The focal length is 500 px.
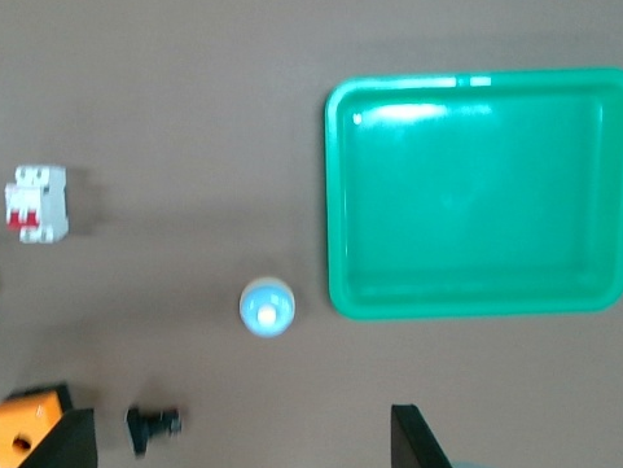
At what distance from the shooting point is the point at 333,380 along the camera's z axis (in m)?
0.616

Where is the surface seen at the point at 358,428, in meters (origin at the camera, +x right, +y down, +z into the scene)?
(0.057, 0.242, 0.628)

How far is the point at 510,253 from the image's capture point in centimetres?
60.0

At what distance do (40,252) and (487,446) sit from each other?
1.959 ft

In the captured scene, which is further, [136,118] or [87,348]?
[87,348]

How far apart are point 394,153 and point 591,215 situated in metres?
0.240

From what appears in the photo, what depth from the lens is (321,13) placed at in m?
0.543

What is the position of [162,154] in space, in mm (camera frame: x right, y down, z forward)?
(-169, -90, 558)

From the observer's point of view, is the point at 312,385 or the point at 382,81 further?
the point at 312,385

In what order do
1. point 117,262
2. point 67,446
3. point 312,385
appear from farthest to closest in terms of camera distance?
point 312,385
point 117,262
point 67,446

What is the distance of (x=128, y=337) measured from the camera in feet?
1.943

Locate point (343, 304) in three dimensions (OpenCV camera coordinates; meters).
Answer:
(0.036, 0.079, 0.575)

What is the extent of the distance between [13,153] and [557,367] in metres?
0.693

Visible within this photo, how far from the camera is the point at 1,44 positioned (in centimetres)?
52.8

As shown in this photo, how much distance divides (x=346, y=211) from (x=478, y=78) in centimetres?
19.9

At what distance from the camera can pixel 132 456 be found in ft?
2.030

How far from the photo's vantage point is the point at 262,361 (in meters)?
0.606

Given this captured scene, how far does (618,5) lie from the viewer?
0.562 m

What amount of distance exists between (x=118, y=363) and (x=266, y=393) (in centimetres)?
18.5

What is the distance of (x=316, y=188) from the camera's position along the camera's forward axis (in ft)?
1.884

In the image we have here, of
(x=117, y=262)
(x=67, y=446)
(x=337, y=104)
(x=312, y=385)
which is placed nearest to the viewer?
(x=67, y=446)

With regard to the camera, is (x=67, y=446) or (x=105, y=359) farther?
(x=105, y=359)

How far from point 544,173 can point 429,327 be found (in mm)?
220
